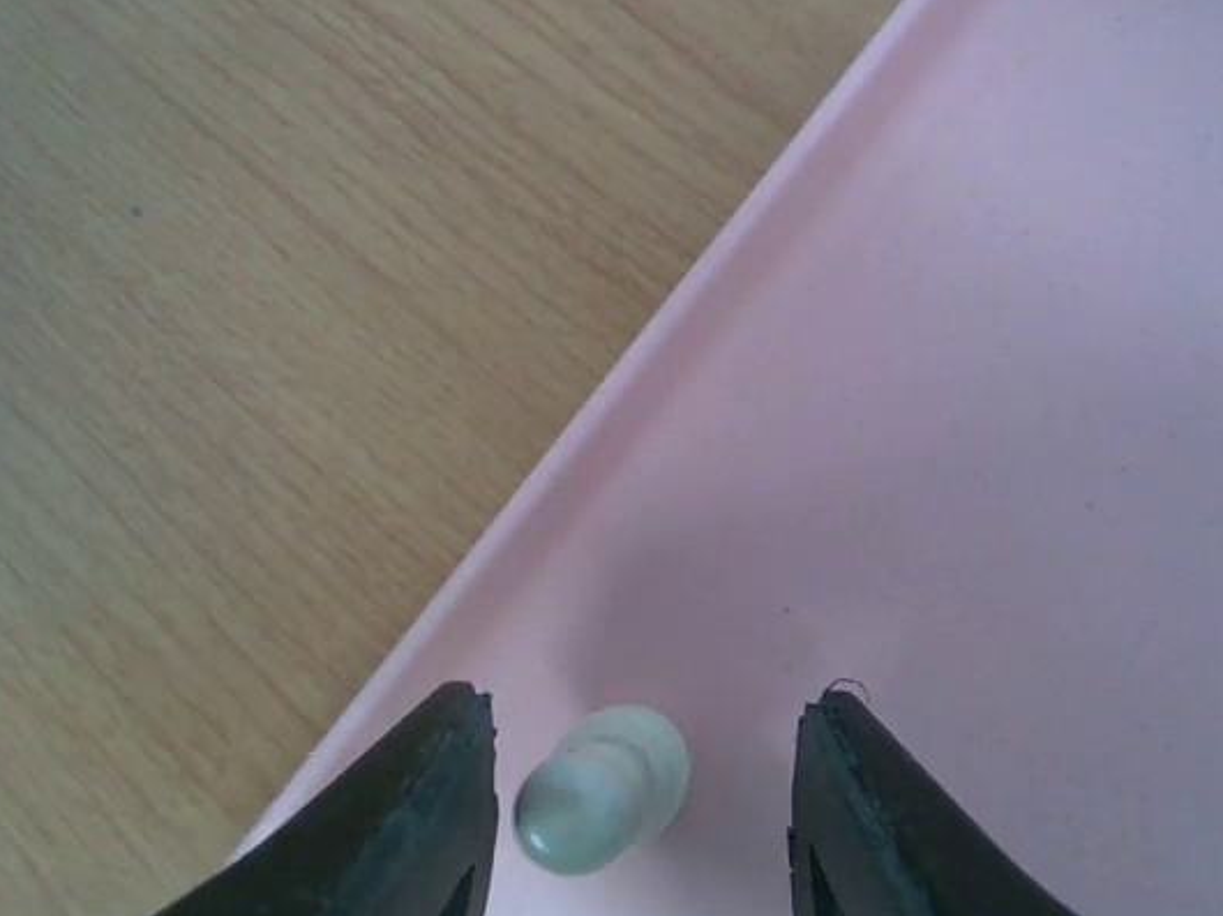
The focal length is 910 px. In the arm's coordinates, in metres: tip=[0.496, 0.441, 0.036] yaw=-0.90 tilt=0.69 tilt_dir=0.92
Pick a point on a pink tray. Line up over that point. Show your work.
Pink tray: pixel (993, 430)
Going straight down, the gripper lands at: (652, 738)
Error right in the image ≈ 0.039 m
Error up in the image ≈ 0.034 m
Image right, in the arm's axes = (cos(yaw), sin(yaw)) = (cos(-0.90), sin(-0.90)) = (0.622, -0.783)
Image up, in the arm's axes = (-sin(yaw), cos(yaw)) = (0.783, 0.622)
Move = error right × image right + error up × image up = 0.039 × (0.622, -0.783) + 0.034 × (0.783, 0.622) = (0.051, -0.009) m
Target = tip + move = (0.496, 0.441) + (0.051, -0.009) = (0.547, 0.432) m
Length of the move = √(0.051² + (-0.009)²) = 0.052 m
Lined up before the move (within 0.02 m)? 0.052 ≥ 0.02, so no
